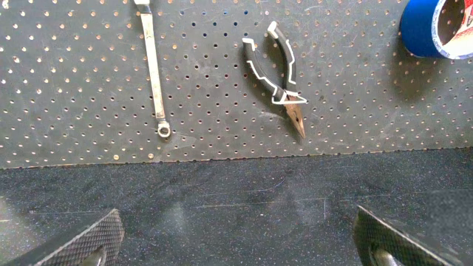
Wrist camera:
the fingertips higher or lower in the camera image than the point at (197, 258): Higher.
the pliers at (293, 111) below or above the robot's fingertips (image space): Above.
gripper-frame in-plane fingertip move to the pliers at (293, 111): 7 centimeters to the right, 5 centimeters down.
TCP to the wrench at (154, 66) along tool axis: 24 centimeters.
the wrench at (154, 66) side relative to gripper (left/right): Left.
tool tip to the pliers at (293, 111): 27 centimeters.
